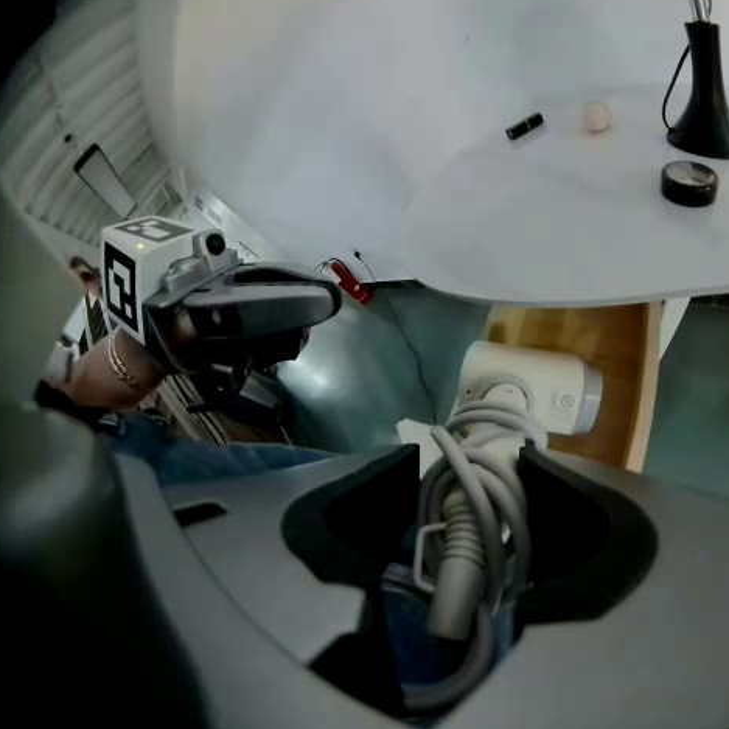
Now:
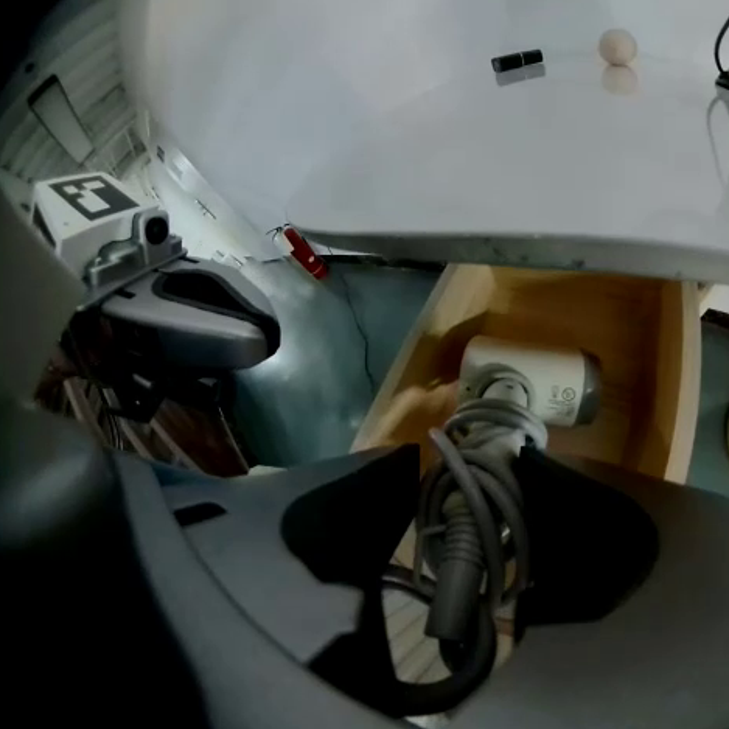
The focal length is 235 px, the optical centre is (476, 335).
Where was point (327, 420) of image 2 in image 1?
[387, 430]
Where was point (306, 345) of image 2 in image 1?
[360, 364]
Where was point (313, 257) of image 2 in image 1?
[358, 285]
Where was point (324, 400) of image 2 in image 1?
[382, 412]
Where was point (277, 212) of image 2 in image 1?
[320, 246]
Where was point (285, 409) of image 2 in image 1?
[344, 423]
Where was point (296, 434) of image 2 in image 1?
[356, 444]
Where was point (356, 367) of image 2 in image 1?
[410, 378]
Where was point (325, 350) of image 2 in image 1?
[379, 367]
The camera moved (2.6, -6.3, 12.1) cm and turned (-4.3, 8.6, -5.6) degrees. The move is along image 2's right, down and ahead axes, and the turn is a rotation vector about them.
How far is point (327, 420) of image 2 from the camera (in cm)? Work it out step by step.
Same point in image 1: (387, 430)
Lens distortion: too large to triangulate
Depth by eye ≈ 105.2 cm
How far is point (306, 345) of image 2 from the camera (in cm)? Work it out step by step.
Same point in image 1: (360, 364)
Lens distortion: too large to triangulate
Depth by eye ≈ 133.1 cm
